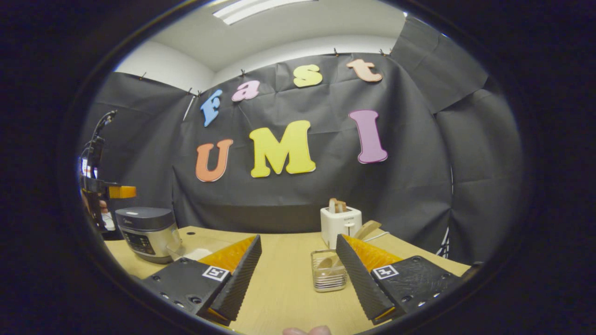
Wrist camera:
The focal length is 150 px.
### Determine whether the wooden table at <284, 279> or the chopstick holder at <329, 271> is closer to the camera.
the chopstick holder

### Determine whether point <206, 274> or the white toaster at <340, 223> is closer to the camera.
point <206, 274>

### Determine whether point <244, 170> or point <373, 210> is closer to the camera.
point <373, 210>

